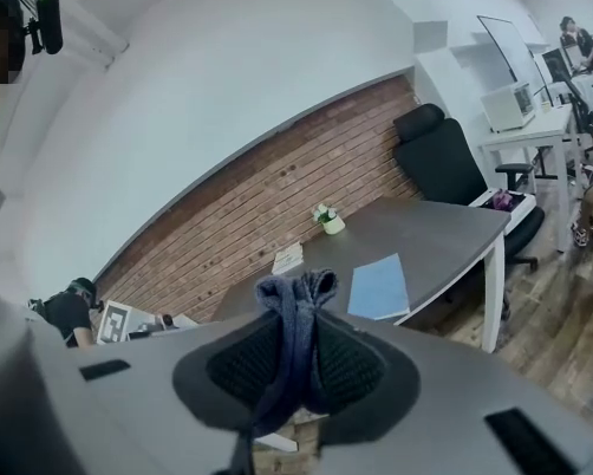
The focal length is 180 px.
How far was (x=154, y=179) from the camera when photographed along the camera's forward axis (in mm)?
862

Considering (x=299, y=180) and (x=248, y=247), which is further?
(x=248, y=247)

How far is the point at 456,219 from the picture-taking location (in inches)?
17.80

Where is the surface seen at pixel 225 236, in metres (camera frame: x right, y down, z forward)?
(-0.469, -0.001, 1.122)

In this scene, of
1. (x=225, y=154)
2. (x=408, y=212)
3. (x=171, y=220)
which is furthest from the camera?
(x=171, y=220)

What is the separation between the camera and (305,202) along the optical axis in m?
1.08

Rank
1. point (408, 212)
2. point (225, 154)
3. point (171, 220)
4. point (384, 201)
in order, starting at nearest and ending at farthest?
point (408, 212) < point (225, 154) < point (384, 201) < point (171, 220)

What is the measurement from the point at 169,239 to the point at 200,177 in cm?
54.9

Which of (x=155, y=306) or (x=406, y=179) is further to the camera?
(x=155, y=306)

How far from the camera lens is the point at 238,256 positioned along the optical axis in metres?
1.16

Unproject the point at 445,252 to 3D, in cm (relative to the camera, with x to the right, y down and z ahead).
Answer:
(39.3, 4.4, 38.8)

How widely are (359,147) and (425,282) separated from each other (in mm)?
940

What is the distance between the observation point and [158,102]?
0.74 metres

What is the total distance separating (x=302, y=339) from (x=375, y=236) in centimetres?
67.8

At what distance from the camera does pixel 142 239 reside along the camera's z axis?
1105 mm

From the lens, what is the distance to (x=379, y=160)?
102.5cm

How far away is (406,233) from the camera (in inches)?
22.54

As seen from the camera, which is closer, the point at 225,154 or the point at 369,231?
the point at 369,231

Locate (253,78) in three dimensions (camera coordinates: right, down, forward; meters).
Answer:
(-0.241, -0.872, 0.755)

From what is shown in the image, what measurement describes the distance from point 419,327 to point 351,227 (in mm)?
780

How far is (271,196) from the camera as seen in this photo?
1.07 meters

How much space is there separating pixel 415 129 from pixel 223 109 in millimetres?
1130

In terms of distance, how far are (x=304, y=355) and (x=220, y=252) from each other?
1.17 metres
